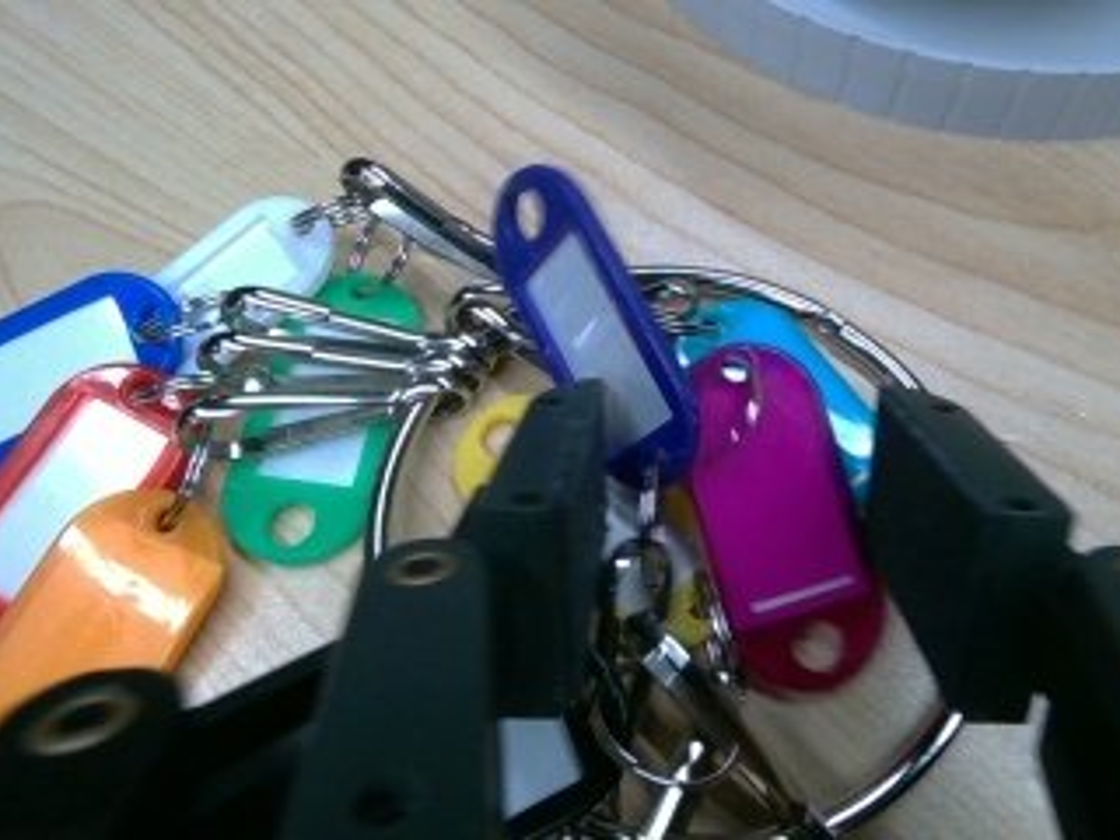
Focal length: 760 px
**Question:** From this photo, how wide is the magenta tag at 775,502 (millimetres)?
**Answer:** About 20 mm

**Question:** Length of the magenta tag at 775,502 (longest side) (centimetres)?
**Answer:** About 4.9 cm

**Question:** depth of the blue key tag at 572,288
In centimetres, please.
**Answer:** About 9.7 cm

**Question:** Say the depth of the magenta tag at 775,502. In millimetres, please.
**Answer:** About 103 mm

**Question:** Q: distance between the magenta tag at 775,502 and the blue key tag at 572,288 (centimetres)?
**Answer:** About 3.9 cm

